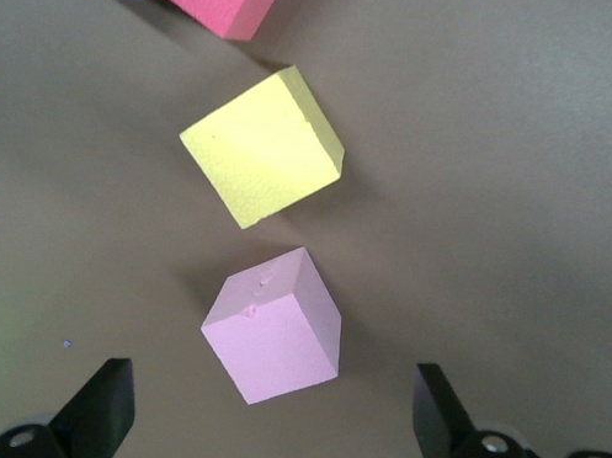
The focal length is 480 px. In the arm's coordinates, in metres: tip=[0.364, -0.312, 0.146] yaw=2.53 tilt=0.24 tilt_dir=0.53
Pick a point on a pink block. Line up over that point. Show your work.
Pink block: at (273, 326)
Going straight down, the gripper lands at: (311, 231)
Gap right in the image ≈ -0.016 m
Gap up in the image ≈ -0.035 m
Image right, in the arm's axes = (cos(yaw), sin(yaw)) = (cos(2.53), sin(2.53)) = (-0.819, 0.574)
Image up, in the arm's axes = (-sin(yaw), cos(yaw)) = (-0.574, -0.819)
Move = gap right × image right + gap up × image up = -0.016 × (-0.819, 0.574) + (-0.035) × (-0.574, -0.819) = (0.033, 0.019) m
Target = tip + move = (0.364, -0.312) + (0.033, 0.019) = (0.397, -0.293) m
Length of the move = √(0.033² + 0.019²) = 0.038 m
Lined up already (within 0.02 m)? 0.038 ≥ 0.02, so no
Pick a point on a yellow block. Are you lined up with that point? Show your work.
Yellow block: at (261, 147)
Going straight down, the gripper lands at: (311, 231)
Gap right in the image ≈ -0.018 m
Gap up in the image ≈ 0.067 m
Image right, in the arm's axes = (cos(yaw), sin(yaw)) = (cos(2.53), sin(2.53)) = (-0.819, 0.574)
Image up, in the arm's axes = (-sin(yaw), cos(yaw)) = (-0.574, -0.819)
Move = gap right × image right + gap up × image up = -0.018 × (-0.819, 0.574) + 0.067 × (-0.574, -0.819) = (-0.024, -0.065) m
Target = tip + move = (0.364, -0.312) + (-0.024, -0.065) = (0.340, -0.377) m
Length of the move = √((-0.024)² + (-0.065)²) = 0.069 m
Lined up (within 0.02 m)? 0.069 ≥ 0.02, so no
